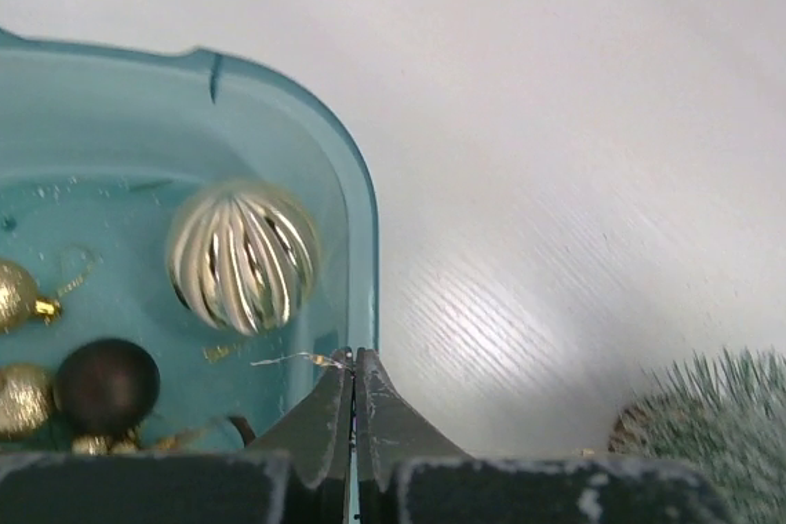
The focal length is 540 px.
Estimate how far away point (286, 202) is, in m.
0.25
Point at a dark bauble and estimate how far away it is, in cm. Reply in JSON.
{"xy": [106, 384], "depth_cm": 24.7}
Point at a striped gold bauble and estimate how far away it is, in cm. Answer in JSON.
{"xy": [244, 255], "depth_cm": 23.8}
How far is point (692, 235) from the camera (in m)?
0.36
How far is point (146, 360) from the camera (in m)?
0.26
